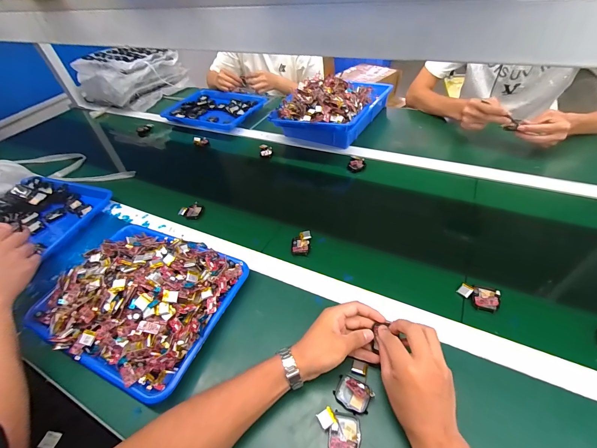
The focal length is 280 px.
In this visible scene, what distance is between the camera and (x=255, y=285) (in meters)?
0.502

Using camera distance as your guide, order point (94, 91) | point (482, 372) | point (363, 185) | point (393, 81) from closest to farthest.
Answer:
point (482, 372) < point (363, 185) < point (94, 91) < point (393, 81)

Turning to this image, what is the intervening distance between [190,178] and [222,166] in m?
0.186

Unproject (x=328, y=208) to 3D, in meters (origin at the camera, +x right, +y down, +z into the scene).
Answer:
(0.095, -0.048, 0.903)

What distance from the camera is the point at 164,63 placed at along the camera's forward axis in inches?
44.52

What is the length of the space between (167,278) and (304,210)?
0.539 m

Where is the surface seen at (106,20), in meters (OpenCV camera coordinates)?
(-0.235, -0.249, 0.347)

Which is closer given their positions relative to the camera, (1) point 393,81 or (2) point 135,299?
(2) point 135,299

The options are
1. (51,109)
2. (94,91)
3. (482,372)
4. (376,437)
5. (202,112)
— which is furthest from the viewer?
(51,109)

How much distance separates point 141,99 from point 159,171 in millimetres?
327

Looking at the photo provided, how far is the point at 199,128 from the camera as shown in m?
0.959

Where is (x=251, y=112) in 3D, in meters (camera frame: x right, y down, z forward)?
(-0.158, -0.377, 0.959)

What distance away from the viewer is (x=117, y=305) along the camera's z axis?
0.453 metres

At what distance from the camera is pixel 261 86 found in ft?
3.351

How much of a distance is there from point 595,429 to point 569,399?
0.033 meters

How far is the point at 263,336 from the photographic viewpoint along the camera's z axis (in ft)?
1.545

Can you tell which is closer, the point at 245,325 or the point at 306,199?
the point at 245,325

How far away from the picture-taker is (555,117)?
663 millimetres

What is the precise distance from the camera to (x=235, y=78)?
1.052 metres

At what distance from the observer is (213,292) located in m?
0.478

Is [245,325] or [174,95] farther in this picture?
[174,95]

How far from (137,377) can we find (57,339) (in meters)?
0.155

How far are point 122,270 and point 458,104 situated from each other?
2.930 ft
